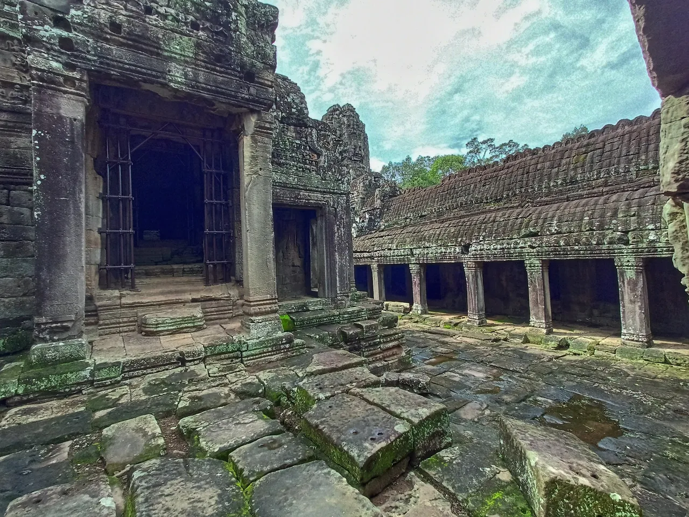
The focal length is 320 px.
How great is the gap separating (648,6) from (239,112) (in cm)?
484

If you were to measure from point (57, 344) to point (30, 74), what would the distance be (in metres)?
3.08

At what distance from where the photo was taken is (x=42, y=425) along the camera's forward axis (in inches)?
113

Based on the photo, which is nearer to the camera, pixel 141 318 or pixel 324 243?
pixel 141 318

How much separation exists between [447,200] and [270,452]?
520 inches

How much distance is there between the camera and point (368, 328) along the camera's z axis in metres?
5.88

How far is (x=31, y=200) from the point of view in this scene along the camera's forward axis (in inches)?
188

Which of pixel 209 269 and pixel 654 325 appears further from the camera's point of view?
pixel 654 325

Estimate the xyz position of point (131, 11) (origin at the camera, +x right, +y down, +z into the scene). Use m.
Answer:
(-2.74, -3.18, 4.15)

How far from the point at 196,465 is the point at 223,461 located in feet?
0.61

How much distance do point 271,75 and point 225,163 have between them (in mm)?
1995

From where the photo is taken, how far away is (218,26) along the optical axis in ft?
15.6

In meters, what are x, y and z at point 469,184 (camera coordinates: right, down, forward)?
(5.16, -3.03, 13.27)

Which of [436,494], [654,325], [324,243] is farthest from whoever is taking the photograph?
[654,325]

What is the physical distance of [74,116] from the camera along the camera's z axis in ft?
12.8

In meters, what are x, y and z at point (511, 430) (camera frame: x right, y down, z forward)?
(1.28, 1.32, 2.48)

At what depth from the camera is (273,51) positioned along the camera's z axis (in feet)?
16.8

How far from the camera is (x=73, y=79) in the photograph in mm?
3871

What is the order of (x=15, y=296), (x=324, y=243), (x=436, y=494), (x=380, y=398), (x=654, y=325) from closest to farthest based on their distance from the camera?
1. (x=436, y=494)
2. (x=380, y=398)
3. (x=15, y=296)
4. (x=324, y=243)
5. (x=654, y=325)

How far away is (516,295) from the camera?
12.6 metres

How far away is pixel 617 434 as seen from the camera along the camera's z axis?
3.82m

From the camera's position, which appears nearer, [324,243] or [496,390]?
[496,390]

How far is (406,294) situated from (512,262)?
6.18 meters
